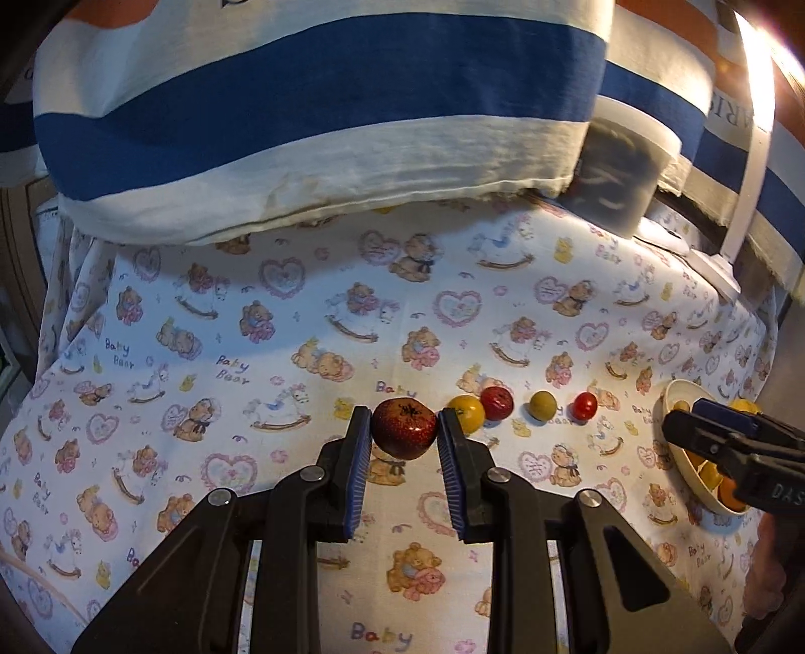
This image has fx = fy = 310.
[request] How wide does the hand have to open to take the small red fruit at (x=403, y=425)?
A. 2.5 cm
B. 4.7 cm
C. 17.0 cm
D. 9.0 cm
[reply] A
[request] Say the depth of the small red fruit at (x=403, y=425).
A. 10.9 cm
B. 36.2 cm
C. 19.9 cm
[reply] A
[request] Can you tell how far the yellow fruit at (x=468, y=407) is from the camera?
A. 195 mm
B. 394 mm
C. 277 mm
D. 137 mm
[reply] A
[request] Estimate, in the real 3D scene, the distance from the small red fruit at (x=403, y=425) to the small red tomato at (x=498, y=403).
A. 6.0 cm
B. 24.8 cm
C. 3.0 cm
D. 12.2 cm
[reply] D
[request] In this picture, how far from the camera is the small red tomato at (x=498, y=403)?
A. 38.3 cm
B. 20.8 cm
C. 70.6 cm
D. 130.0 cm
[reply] B
